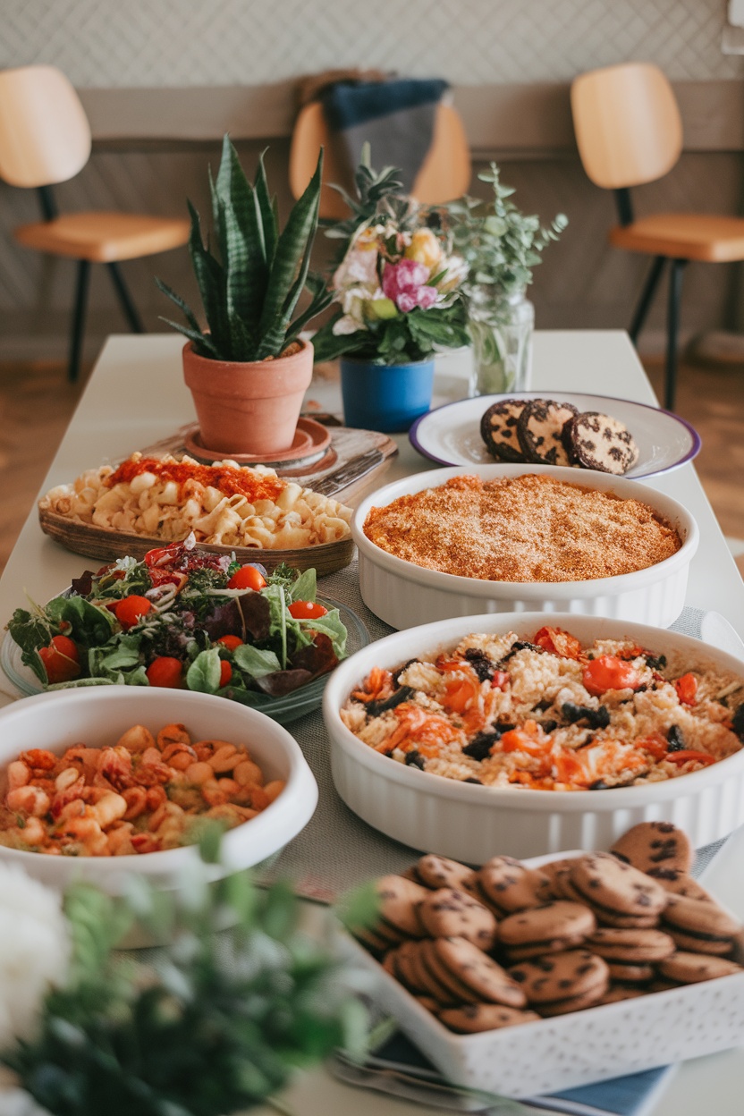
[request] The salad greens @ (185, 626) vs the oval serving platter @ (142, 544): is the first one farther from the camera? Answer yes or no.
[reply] No
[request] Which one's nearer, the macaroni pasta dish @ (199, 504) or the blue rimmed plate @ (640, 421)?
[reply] The macaroni pasta dish is nearer the lens.
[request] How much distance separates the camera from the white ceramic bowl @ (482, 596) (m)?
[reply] Around 1.288 meters.
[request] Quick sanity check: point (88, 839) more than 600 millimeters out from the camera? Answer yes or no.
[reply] Yes
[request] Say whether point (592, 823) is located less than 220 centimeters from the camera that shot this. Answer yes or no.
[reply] Yes
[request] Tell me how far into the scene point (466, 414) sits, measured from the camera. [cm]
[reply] It's about 174.1 centimeters away.
